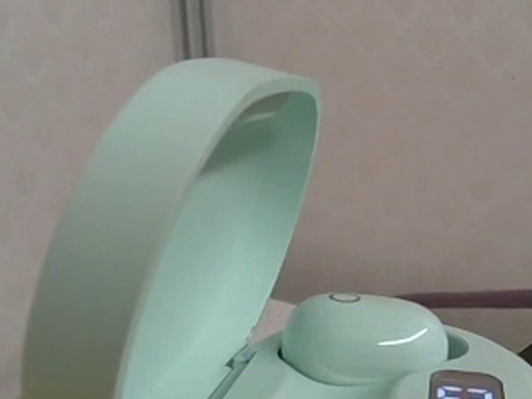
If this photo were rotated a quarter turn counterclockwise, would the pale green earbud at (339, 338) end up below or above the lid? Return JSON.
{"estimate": "above"}
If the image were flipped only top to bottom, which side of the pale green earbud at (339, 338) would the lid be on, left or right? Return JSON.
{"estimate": "left"}
